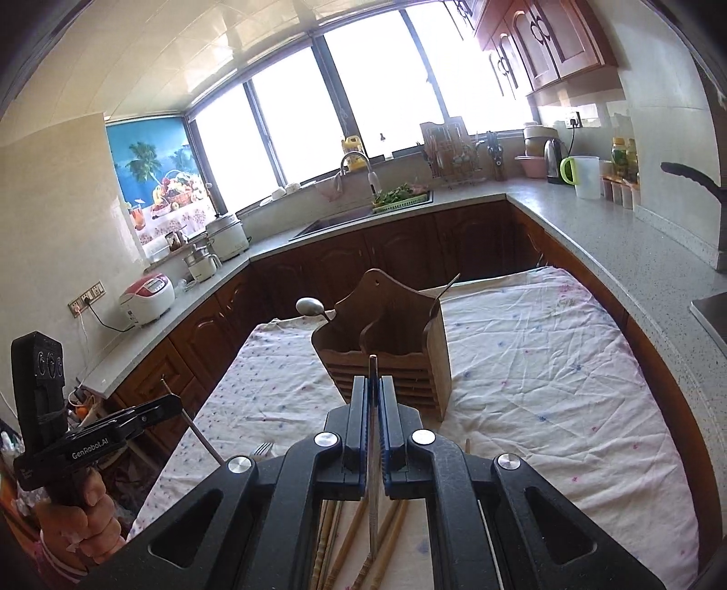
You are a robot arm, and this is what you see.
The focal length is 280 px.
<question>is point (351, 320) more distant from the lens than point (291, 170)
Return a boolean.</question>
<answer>False</answer>
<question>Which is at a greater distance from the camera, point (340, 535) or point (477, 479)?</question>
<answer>point (340, 535)</answer>
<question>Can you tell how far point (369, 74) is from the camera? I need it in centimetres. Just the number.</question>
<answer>143</answer>
